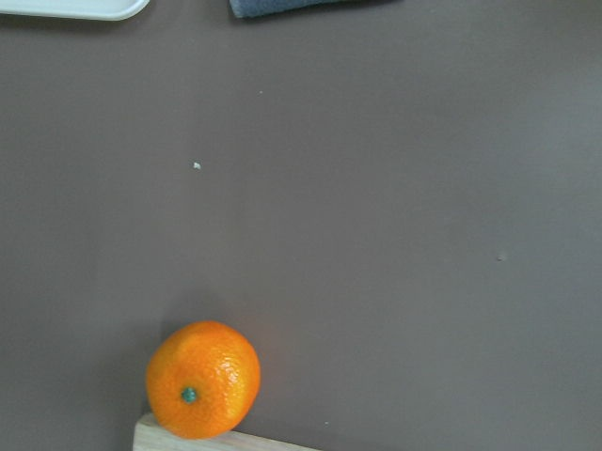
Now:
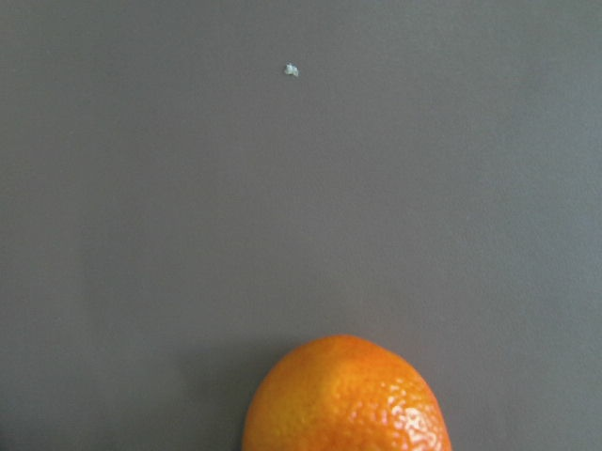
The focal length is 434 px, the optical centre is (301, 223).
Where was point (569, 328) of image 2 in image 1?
[361, 338]
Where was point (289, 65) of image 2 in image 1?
[195, 162]
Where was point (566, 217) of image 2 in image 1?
[364, 267]
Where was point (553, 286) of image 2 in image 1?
[353, 310]
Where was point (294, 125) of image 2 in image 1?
[200, 198]
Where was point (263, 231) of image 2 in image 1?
[178, 265]
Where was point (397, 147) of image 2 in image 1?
[261, 216]
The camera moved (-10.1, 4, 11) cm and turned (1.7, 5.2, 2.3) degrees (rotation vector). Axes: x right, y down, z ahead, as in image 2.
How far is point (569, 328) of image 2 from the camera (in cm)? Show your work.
Same point in image 1: (361, 338)
Lens distortion: small
With the camera's turn undone = (361, 338) rotated by (-1.7, -5.2, -2.3) degrees = (326, 349)
Disparity in x = 326 - 569 = -243 px
Pixels from centre = 326 - 301 = 25 px
Depth = (focal length * move right - pixels from centre * move ahead) / disparity = (434 * (-10.1) - 25 * 11) / (-243) = (-4383.4 - 275) / (-243) = -4658.4 / (-243) = 19.2 cm
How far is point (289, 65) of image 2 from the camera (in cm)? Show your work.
Same point in image 1: (195, 162)
Lens distortion: small
With the camera's turn undone = (195, 162) rotated by (-1.7, -5.2, -2.3) degrees = (150, 179)
Disparity in x = 150 - 289 = -139 px
Pixels from centre = 150 - 301 = -151 px
Depth = (focal length * move right - pixels from centre * move ahead) / disparity = (434 * (-10.1) - (-151) * 11) / (-139) = (-4383.4 - (-1661)) / (-139) = -2722.4 / (-139) = 19.6 cm
